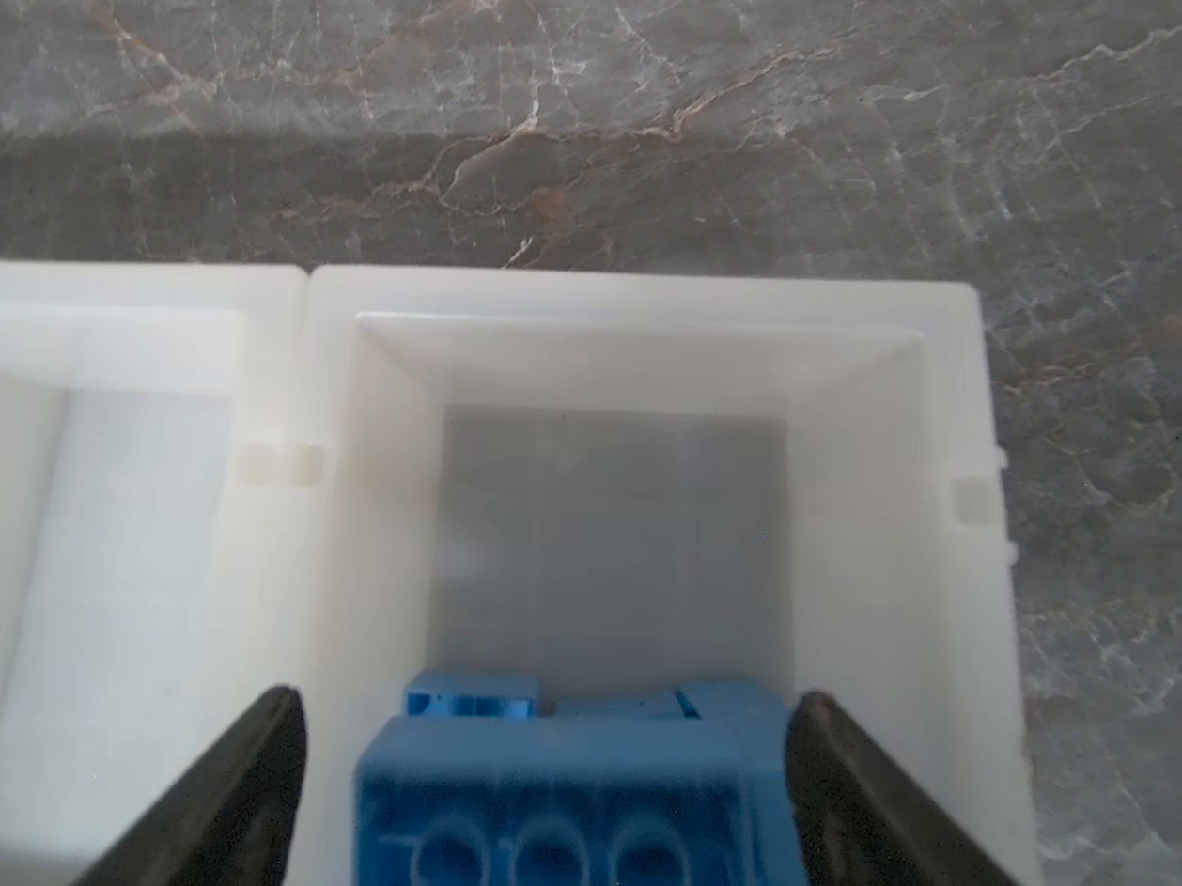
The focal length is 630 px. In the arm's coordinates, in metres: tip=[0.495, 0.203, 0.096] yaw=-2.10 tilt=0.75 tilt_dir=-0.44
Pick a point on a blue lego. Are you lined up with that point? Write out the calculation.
Blue lego: at (610, 810)
Going straight down, the gripper lands at: (567, 645)
Offset right in the picture: about 0.010 m
Offset up in the picture: about -0.015 m
Picture right, in the arm's axes = (cos(yaw), sin(yaw)) = (cos(-2.10), sin(-2.10)) = (-0.505, -0.863)
Picture up, in the arm's axes = (-sin(yaw), cos(yaw)) = (0.863, -0.505)
Move = offset right * picture right + offset up * picture up = 0.010 * (-0.505, -0.863) + (-0.015) * (0.863, -0.505) = (-0.018, -0.001) m
New position = tip + move = (0.495, 0.203) + (-0.018, -0.001) = (0.477, 0.202) m
Length of the move = sqrt((-0.018)^2 + (-0.001)^2) = 0.018 m
Lined up (within 0.02 m)? 0.018 < 0.02, so yes
